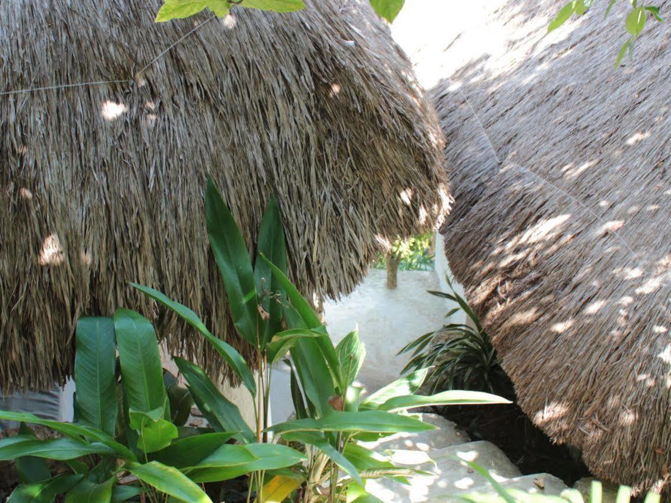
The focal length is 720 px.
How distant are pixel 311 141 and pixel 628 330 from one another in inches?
59.0

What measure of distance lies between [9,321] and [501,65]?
378cm

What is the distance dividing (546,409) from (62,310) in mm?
2005

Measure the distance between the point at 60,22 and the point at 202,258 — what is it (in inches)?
34.6

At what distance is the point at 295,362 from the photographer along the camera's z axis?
7.74ft

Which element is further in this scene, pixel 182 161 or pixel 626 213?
pixel 626 213

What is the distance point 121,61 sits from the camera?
7.44ft

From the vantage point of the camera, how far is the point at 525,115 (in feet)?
14.0

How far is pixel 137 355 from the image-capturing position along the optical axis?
2095 mm

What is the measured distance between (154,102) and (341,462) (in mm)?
1243

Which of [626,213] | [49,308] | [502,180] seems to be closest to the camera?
[49,308]

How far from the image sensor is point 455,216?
4.07 meters

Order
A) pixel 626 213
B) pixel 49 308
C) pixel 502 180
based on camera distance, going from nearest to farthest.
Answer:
pixel 49 308 → pixel 626 213 → pixel 502 180

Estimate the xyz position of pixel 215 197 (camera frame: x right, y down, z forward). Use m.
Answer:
(-0.38, -0.17, 2.28)

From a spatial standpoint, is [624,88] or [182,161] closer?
[182,161]

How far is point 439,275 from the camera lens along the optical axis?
697 centimetres

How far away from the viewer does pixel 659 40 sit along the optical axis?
3.93 meters

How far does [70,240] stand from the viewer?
2.16 m

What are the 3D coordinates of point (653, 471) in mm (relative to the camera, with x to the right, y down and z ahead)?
(1206, 832, 2862)

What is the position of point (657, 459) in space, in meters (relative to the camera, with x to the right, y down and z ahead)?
(1.22, 0.79, 2.85)

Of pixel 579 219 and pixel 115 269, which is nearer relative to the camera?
pixel 115 269

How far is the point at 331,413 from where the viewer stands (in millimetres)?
2183

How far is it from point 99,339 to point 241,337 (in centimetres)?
49
